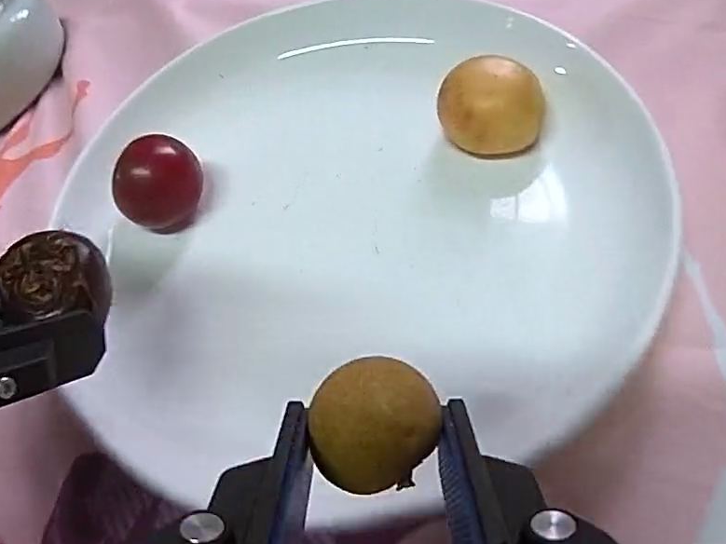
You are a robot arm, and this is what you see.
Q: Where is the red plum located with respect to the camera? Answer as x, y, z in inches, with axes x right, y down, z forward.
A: (-3.6, -1.7, 8.7)
